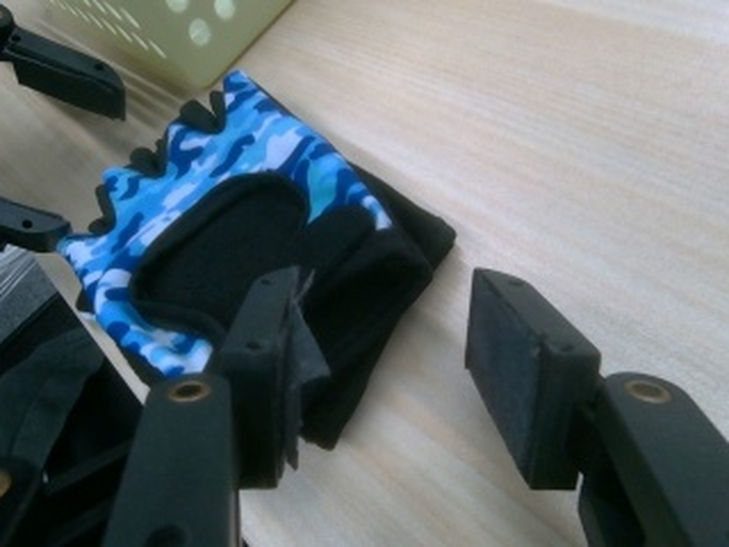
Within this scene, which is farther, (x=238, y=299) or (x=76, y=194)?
(x=76, y=194)

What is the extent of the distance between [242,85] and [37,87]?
0.09m

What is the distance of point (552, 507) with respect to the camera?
0.11 m

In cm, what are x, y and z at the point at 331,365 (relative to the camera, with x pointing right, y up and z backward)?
(-0.7, -2.0, -10.7)

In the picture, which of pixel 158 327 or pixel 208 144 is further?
pixel 208 144

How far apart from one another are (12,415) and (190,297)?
9.36 inches

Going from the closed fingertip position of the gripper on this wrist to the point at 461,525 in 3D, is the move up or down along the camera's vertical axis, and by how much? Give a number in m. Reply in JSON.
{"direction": "down", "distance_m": 0.048}

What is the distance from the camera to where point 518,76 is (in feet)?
0.54

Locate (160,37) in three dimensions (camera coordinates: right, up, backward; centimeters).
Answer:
(-7.8, 9.1, -18.5)

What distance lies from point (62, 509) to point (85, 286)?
0.326 feet

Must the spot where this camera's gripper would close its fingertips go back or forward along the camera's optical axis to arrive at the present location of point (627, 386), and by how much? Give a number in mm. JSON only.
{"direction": "back", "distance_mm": 43}

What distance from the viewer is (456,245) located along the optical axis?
14.3 centimetres

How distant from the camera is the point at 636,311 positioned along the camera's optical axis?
0.12 m

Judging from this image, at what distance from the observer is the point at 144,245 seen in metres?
0.14

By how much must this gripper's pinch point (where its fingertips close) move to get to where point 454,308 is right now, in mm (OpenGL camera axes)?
(21, -1, -22)

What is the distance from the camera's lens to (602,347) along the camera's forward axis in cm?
12.0

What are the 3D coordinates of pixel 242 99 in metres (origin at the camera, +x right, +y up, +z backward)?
(-0.040, 0.057, -0.161)

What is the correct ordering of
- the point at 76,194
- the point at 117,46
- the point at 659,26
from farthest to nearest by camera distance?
the point at 117,46, the point at 76,194, the point at 659,26

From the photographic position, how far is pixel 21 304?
3.730 ft

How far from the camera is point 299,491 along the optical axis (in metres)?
0.13

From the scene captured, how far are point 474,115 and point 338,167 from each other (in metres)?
0.06

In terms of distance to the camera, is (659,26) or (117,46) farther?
(117,46)

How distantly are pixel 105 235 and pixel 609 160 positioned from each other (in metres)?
0.15

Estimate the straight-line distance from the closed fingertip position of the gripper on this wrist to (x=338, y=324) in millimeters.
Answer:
10

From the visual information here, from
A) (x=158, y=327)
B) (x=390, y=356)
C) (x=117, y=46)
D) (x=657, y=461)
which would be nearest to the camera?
(x=657, y=461)

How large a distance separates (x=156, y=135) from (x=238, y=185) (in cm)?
9.6

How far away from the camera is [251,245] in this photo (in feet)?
0.42
